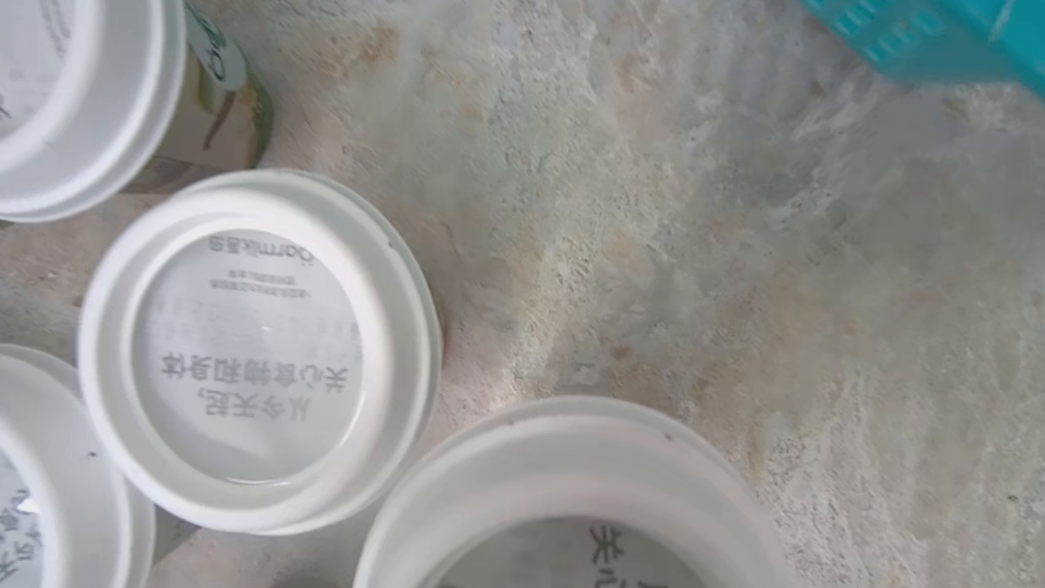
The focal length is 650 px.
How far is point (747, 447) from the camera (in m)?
0.20
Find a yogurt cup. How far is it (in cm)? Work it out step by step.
Location: (260, 342)
Edges: (94, 417), (430, 293)
Size in pixels = sqrt((430 - 94)^2 + (417 - 293)^2) = 358 px
True size ≈ 7.2 cm
Distance from the camera = focal length * true size / size in pixels = 650 * 7.2 / 358 = 13.1 cm
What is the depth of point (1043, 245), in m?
0.20
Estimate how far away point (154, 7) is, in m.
0.14
